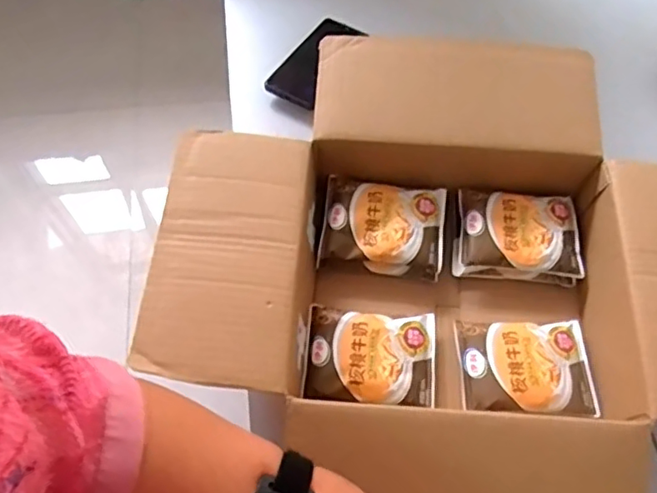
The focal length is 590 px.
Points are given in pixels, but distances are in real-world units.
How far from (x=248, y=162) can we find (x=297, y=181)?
0.173 ft

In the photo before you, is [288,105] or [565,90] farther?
[288,105]

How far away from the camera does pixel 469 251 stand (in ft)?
2.09

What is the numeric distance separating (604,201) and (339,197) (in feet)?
0.90

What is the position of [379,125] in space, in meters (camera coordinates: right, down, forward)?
(0.054, -0.127, 0.621)

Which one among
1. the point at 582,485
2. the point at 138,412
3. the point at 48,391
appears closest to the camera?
the point at 48,391

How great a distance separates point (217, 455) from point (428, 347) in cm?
31.4

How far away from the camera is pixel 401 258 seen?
2.071 ft

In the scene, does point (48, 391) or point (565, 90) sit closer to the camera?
point (48, 391)

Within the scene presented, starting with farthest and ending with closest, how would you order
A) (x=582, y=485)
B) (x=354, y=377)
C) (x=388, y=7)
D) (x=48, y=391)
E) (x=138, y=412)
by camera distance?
1. (x=388, y=7)
2. (x=354, y=377)
3. (x=582, y=485)
4. (x=138, y=412)
5. (x=48, y=391)

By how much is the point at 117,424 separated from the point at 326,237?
0.35 m

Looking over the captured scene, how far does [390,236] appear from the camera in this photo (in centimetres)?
63.2

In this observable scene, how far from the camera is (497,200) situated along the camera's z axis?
0.65m

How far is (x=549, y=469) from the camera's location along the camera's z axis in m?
0.49

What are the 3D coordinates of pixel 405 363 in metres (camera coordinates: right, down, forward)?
(0.077, 0.117, 0.592)

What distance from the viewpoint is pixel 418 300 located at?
2.144ft

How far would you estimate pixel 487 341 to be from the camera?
603 millimetres

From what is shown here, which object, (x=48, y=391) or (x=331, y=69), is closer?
(x=48, y=391)

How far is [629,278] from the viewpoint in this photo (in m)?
0.55

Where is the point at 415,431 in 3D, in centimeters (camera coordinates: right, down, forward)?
(7.4, 15.7, 49.9)

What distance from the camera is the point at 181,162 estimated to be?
587 millimetres

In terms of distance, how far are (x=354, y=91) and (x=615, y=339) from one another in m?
0.36

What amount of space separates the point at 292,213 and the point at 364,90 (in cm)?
16.5
